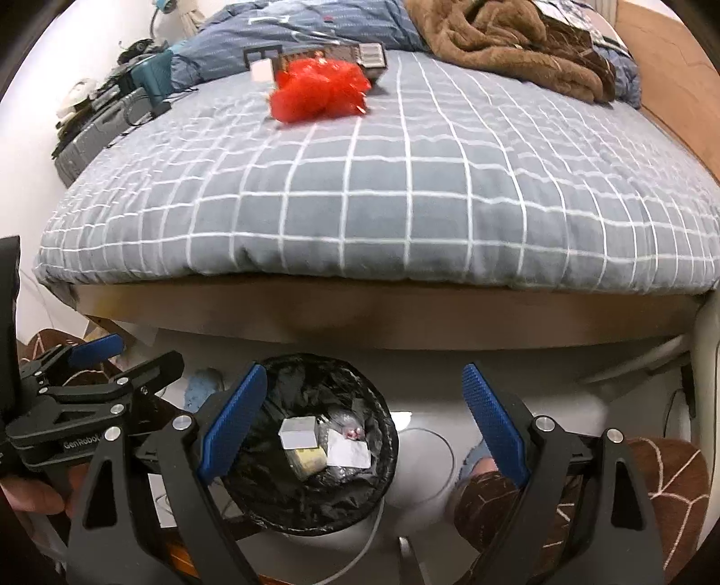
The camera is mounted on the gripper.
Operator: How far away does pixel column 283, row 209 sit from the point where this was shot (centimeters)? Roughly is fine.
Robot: It's roughly 21 cm from the lens.
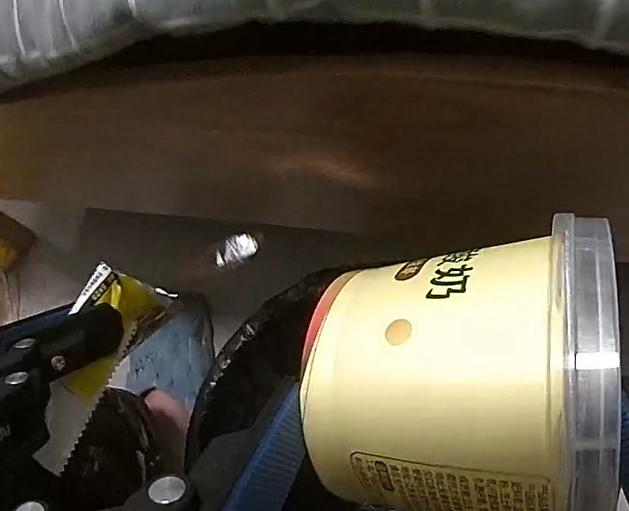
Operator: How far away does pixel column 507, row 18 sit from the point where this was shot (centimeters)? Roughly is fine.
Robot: It's roughly 12 cm from the lens.
